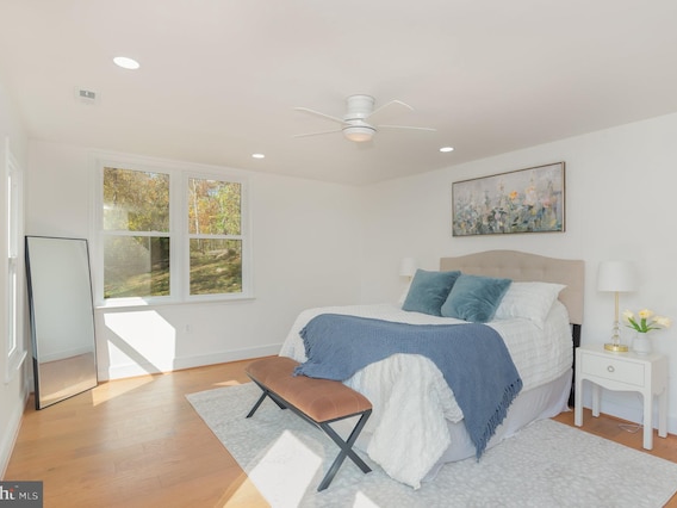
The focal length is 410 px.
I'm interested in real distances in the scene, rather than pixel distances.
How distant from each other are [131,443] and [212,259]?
250cm

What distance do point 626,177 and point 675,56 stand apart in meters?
1.32

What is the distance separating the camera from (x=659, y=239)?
313cm

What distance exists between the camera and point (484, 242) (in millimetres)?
4404

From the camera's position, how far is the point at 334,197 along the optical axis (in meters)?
5.95

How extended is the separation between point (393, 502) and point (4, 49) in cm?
319

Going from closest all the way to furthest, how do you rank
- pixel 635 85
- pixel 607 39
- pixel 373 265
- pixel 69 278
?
pixel 607 39 < pixel 635 85 < pixel 69 278 < pixel 373 265

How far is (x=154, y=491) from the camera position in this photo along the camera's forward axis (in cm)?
228

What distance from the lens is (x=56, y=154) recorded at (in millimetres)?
4019

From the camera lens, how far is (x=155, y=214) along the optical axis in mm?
4624

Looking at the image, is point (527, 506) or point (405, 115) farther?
point (405, 115)

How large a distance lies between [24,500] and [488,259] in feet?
13.3

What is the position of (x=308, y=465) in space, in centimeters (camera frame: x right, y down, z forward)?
(-19, 132, 253)

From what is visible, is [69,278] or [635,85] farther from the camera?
[69,278]

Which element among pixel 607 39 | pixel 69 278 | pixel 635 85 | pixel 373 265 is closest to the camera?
pixel 607 39

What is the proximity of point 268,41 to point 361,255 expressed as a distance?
4.30 meters

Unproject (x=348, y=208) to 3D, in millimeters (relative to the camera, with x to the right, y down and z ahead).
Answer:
(152, -688, 6073)

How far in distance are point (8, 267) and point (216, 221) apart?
227cm

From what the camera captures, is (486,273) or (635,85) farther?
(486,273)

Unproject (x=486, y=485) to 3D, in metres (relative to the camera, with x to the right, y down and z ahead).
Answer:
(0.84, 1.31, 2.29)

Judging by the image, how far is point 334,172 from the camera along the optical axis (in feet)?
17.1

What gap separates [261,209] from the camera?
5310 millimetres

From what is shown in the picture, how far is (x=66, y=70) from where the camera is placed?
2452mm
